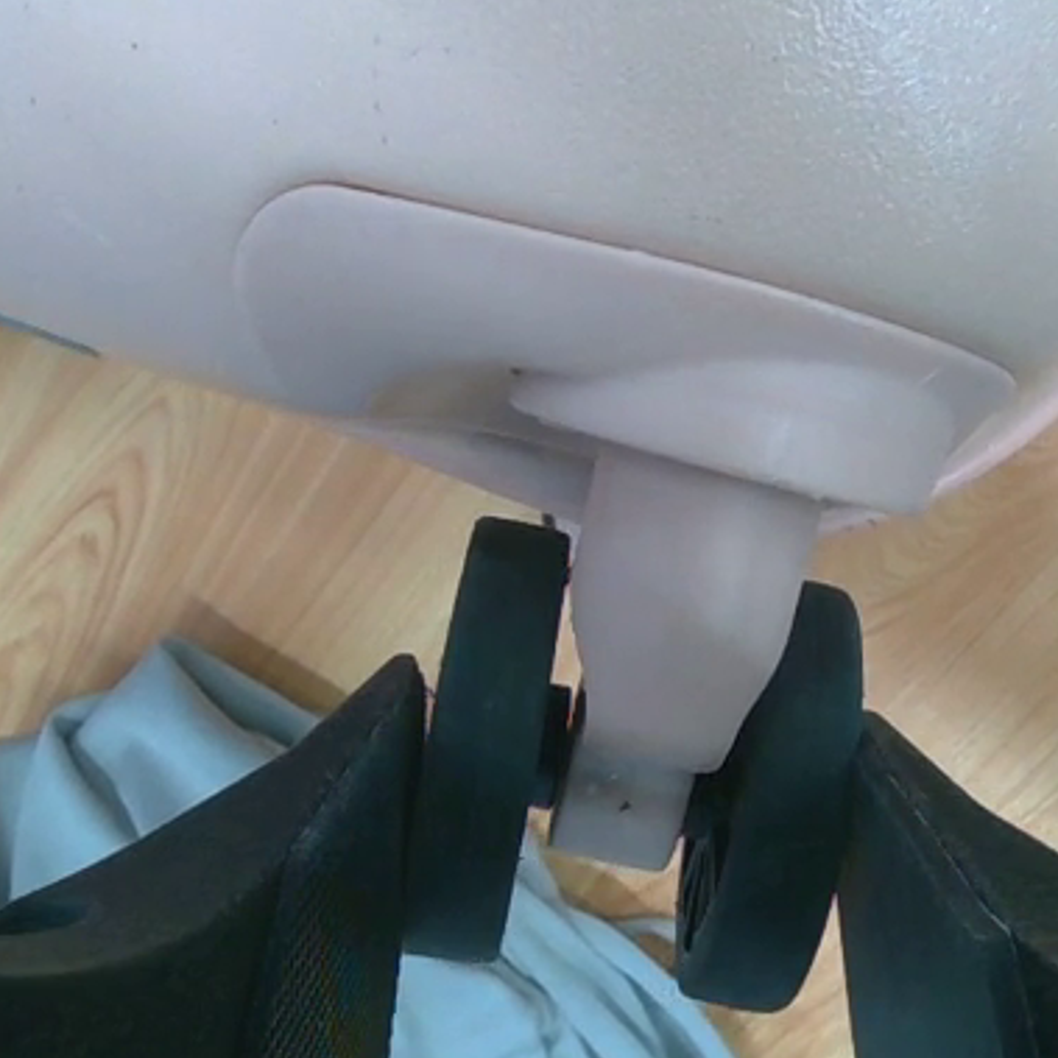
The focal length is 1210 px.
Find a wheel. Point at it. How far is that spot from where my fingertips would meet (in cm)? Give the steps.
Where the fingertips would meet: at (654, 718), depth ≈ 14.9 cm
Wheel: at (771, 808), depth ≈ 12.3 cm
Ahead = object depth - fingertip depth = 12.3 - 14.9 = -2.6 cm
Right of the fingertips ≈ 1.2 cm
Down from the fingertips ≈ 0.6 cm
Distance = √(ahead² + right² + down²) = √((-2.6)² + 1.2² + 0.6²) = 2.9 cm
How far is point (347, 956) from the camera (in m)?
0.106
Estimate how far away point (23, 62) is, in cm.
8.3
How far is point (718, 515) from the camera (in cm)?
10.7
